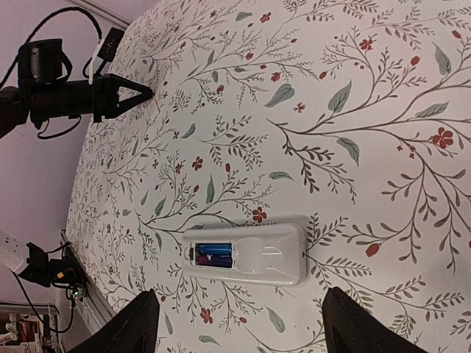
Figure out the distance from the fingertips to the blue battery at [204, 249]. A rough figure will do.
Answer:
0.14 metres
